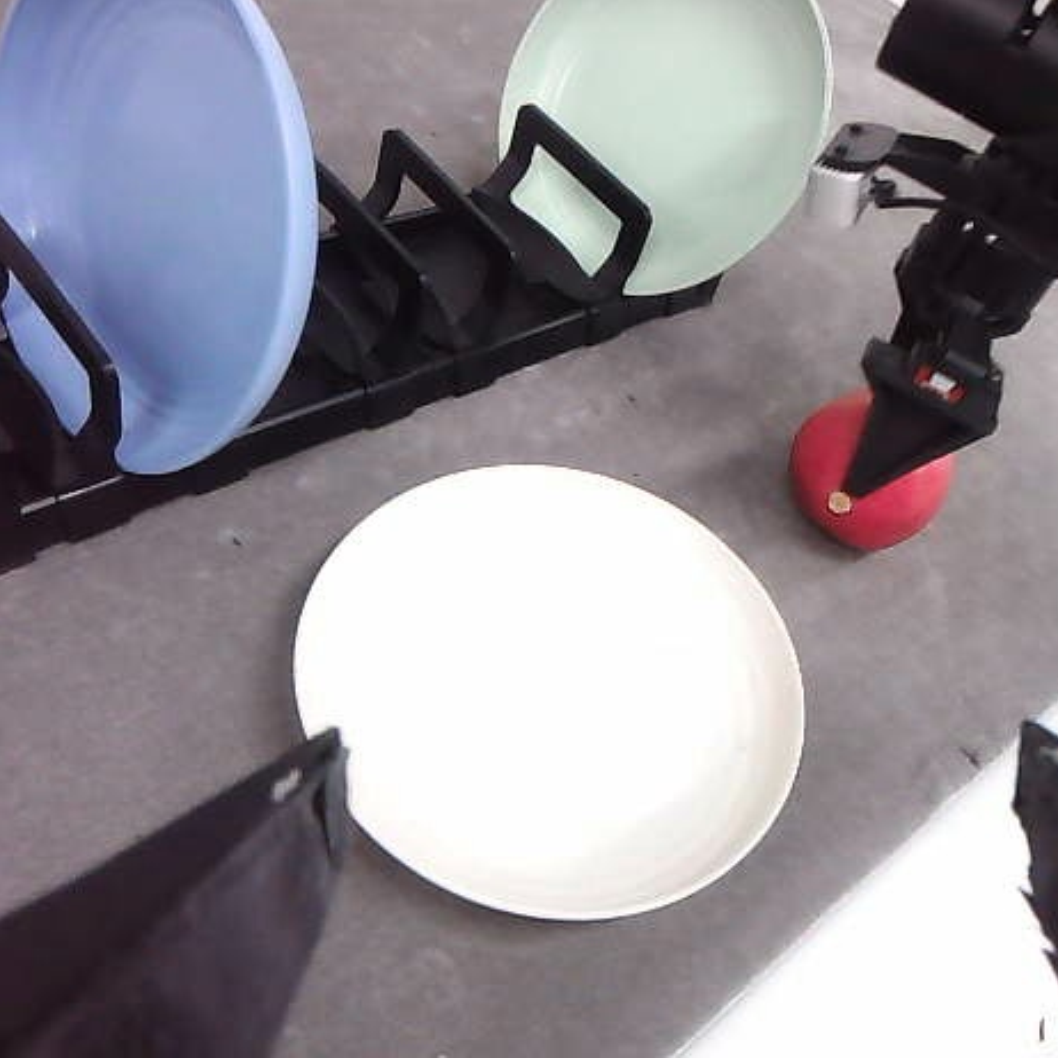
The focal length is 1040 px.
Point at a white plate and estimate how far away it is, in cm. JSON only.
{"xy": [550, 681], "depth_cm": 43.2}
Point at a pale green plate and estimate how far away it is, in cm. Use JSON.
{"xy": [667, 111], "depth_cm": 59.9}
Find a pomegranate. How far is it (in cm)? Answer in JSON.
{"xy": [898, 507], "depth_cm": 50.4}
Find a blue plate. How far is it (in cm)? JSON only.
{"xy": [140, 188], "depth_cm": 42.7}
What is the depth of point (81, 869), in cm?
33.9
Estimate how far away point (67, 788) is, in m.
0.35
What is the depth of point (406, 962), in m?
0.35
